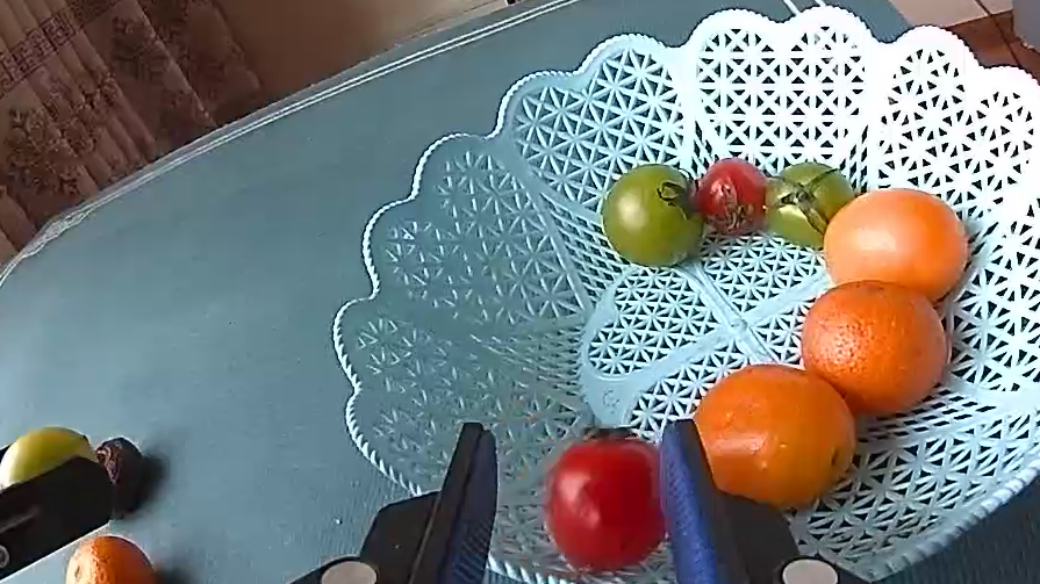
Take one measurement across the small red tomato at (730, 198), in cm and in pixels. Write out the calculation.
Actual span ≈ 2.6 cm
Endpoints: (730, 158), (730, 233)
Span in pixels = 233 - 158 = 75 px
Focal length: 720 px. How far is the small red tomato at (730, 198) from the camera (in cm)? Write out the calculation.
Depth = focal length * actual span / span in pixels = 720 * 2.6 / 75 = 25.0 cm
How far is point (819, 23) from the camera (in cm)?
23.8
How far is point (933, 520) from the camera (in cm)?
12.0
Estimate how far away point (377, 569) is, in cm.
8.0
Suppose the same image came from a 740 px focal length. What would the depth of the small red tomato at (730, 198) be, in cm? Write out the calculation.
Depth = focal length * actual span / span in pixels = 740 * 2.6 / 75 = 25.7 cm
